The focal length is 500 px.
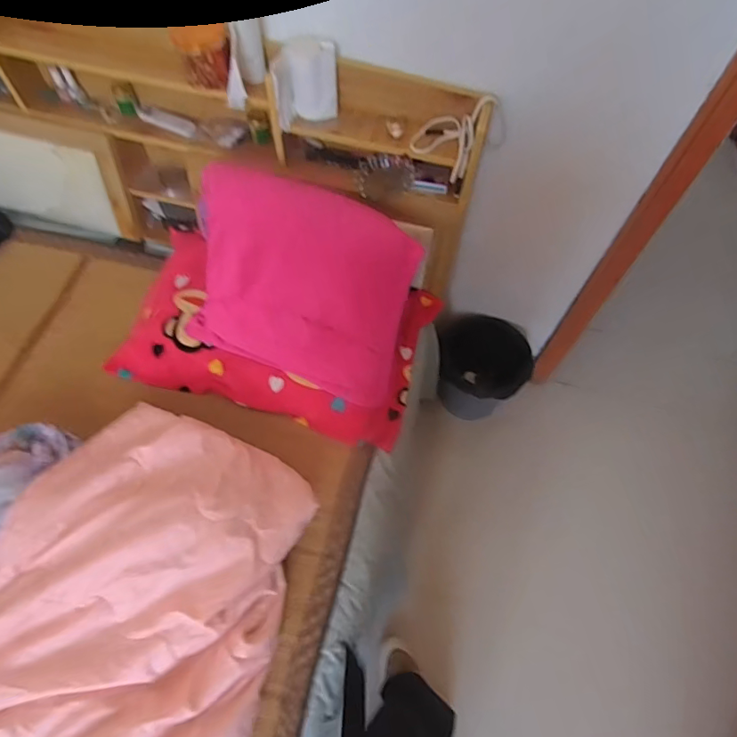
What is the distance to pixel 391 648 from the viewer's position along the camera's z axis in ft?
4.29

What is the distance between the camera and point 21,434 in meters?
1.04

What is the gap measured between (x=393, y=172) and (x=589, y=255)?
64.1 cm

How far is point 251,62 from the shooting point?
3.126 ft

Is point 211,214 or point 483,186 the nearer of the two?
point 211,214

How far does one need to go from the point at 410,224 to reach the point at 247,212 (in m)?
0.35

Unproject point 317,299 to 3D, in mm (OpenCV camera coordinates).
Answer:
(-107, -144, 1034)

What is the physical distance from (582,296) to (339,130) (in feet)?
2.61

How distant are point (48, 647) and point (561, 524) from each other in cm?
134.5

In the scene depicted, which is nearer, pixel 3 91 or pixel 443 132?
pixel 443 132

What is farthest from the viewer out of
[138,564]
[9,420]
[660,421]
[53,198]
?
[660,421]

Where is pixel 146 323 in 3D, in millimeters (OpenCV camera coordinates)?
(-546, -111, 1220)

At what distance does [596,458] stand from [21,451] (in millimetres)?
1536

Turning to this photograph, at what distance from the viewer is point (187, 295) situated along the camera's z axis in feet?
3.97

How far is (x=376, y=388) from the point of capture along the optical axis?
3.578 ft

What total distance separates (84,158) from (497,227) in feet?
3.62

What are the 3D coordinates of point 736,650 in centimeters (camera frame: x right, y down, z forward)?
(99.9, 76.4, 134.6)

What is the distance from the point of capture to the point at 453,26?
4.112 feet

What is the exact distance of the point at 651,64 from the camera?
0.99 metres

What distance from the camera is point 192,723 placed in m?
0.83

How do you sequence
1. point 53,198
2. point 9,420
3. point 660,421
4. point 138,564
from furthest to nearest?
point 660,421, point 53,198, point 9,420, point 138,564

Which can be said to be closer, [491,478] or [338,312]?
[338,312]

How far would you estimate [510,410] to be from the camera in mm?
1594
